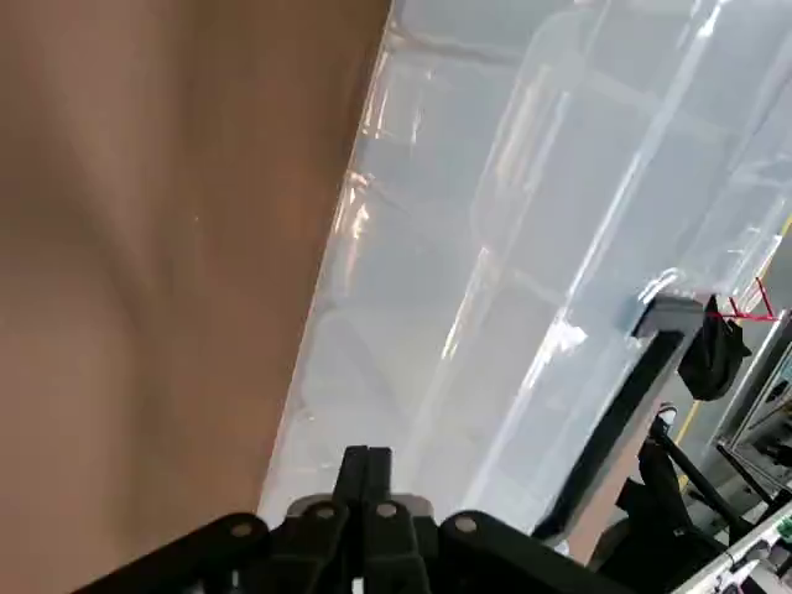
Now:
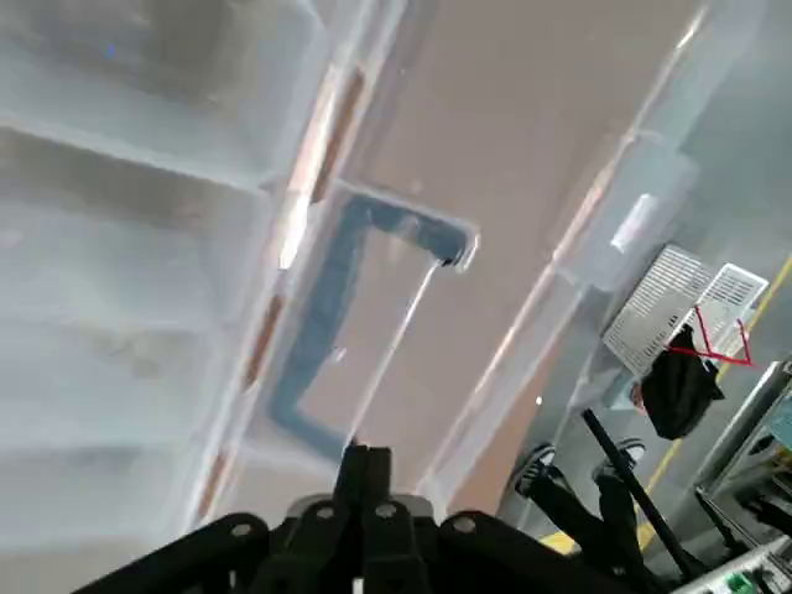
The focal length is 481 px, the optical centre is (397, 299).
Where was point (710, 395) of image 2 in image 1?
[741, 352]
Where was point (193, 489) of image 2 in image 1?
hidden
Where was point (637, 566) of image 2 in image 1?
[690, 525]
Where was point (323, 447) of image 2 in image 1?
hidden
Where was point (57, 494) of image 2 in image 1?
hidden
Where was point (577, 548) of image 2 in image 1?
[622, 515]
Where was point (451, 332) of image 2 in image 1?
hidden
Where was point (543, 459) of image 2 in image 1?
hidden
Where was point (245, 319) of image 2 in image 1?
[601, 393]
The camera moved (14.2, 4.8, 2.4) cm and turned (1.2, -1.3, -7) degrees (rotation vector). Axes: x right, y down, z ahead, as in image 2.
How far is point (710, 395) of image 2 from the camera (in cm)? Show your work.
Same point in image 1: (741, 352)
Lens distortion: small
With the camera's turn undone = (741, 352) rotated by (-1.2, 1.3, 7) degrees = (749, 406)
Parallax in x = 749 − 710 = 39 px
Pixels from centre = 749 − 397 = 352 px
Depth = (focal length × move right − pixels from centre × move ahead) ÷ parallax = (481 × 14.2 − 352 × 2.4) ÷ 39 = (6830.2 − 844.8) ÷ 39 = 5985.4 ÷ 39 = 153.5 cm
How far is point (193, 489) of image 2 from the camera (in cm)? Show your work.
Same point in image 1: hidden, so can't triangulate
Depth by eye ≈ 21.5 cm
